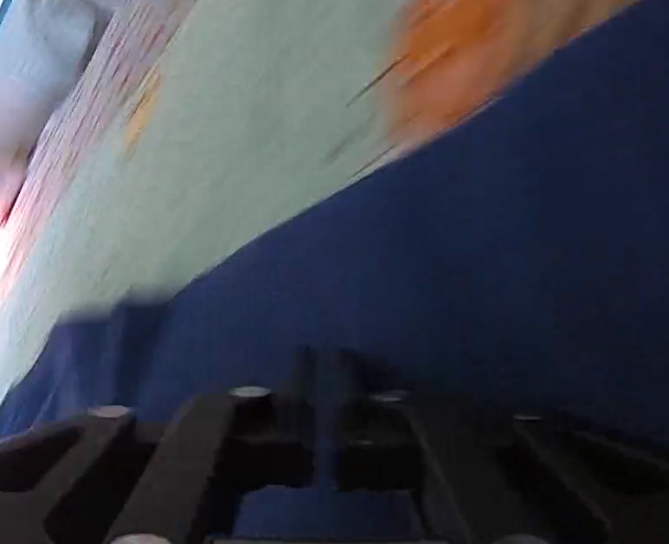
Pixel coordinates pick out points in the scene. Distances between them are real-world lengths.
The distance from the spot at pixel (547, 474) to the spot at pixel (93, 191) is 0.60 metres.
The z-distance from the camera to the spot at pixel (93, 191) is 0.60 metres.
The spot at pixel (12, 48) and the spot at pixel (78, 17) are 0.34 metres apart.
